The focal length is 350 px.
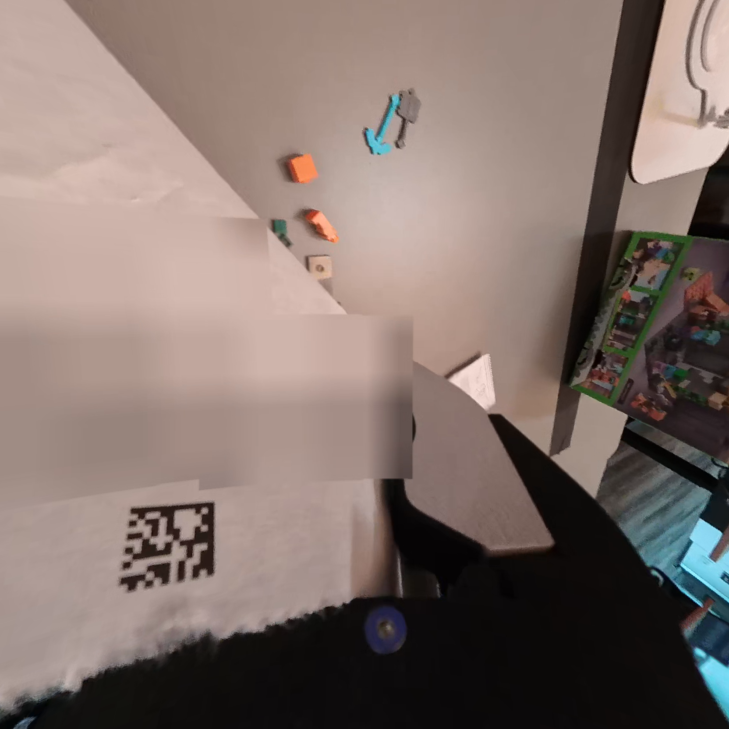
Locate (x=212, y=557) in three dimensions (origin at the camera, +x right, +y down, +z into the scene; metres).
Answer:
(-0.021, 0.028, 0.051)

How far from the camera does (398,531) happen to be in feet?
0.24

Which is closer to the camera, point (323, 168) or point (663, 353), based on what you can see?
point (323, 168)

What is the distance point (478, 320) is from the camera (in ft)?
1.10

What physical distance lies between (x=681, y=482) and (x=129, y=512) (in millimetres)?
4749

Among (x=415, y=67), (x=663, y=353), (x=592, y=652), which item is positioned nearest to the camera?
(x=592, y=652)

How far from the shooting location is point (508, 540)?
62mm

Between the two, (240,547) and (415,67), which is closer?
(240,547)

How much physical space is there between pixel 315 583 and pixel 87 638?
0.093ft

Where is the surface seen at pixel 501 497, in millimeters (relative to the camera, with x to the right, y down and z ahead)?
(29, 28, 70)

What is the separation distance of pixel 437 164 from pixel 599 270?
0.25 m

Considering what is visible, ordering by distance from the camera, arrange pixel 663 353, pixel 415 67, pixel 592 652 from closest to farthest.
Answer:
1. pixel 592 652
2. pixel 415 67
3. pixel 663 353

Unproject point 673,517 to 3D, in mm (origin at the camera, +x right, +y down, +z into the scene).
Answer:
(3469, 1714, 3636)

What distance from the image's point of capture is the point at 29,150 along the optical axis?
0.08 metres

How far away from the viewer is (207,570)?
0.05 meters

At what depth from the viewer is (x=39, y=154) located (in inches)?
3.15

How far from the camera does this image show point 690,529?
13.917ft

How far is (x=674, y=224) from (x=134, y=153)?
0.54 m

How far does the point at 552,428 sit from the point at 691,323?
0.669 feet

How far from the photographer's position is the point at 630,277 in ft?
1.23

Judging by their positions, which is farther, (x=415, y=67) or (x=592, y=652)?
(x=415, y=67)

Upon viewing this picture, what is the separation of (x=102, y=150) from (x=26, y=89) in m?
0.02

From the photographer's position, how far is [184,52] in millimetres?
186
